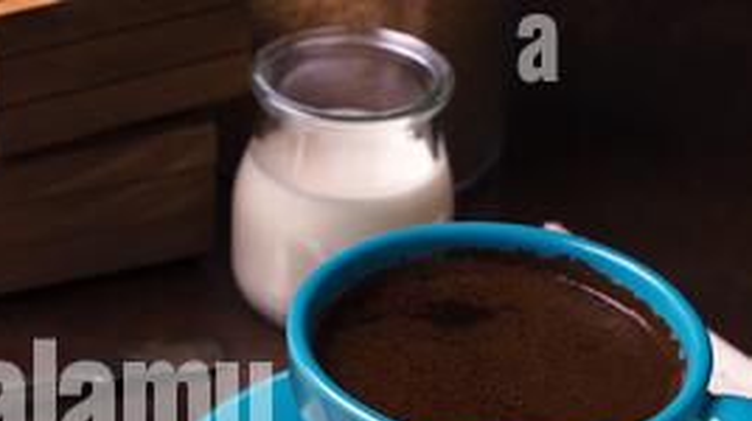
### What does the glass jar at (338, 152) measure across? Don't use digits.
Sixty-one millimetres.

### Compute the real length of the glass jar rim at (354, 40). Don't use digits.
Fifty-one millimetres.

